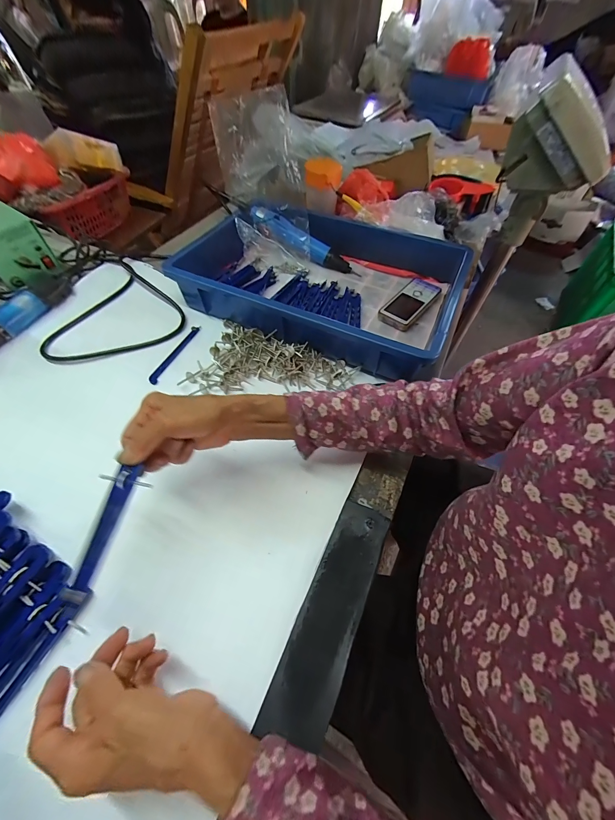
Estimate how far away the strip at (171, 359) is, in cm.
48.5
